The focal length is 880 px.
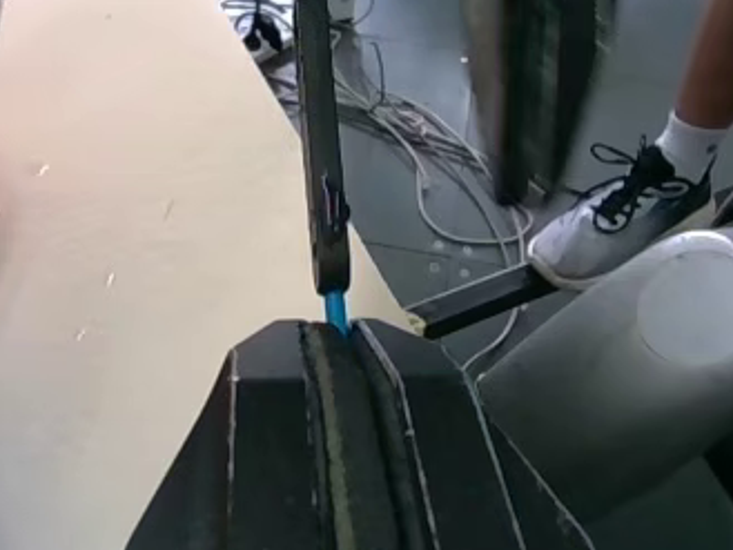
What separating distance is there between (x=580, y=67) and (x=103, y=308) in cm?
23.3

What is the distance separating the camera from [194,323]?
29.9 cm

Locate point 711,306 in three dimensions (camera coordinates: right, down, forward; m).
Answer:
(0.151, 0.014, 0.390)

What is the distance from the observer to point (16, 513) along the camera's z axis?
0.248m

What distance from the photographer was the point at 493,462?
67 millimetres

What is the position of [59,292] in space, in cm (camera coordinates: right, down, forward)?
(-10.9, 0.6, 30.4)

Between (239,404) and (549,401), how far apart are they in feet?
1.289

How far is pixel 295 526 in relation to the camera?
0.060m

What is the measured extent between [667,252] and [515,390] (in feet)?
0.349

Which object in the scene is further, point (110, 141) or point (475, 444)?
point (110, 141)

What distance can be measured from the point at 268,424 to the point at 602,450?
394mm

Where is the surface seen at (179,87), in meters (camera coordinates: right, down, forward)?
(-0.083, -0.082, 0.384)

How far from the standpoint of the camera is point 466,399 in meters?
0.072

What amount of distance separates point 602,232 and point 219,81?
806 mm

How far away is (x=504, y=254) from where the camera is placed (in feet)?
4.162

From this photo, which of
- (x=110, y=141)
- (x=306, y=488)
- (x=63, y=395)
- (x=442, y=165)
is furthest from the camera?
(x=442, y=165)

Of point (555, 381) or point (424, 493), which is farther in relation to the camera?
point (555, 381)

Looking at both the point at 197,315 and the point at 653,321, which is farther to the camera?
the point at 653,321

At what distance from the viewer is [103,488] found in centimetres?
25.5

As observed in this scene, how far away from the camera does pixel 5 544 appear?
9.49 inches

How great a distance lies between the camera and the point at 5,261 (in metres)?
0.312

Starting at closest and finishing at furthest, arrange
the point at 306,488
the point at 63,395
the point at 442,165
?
the point at 306,488, the point at 63,395, the point at 442,165

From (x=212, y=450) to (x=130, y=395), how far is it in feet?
0.725
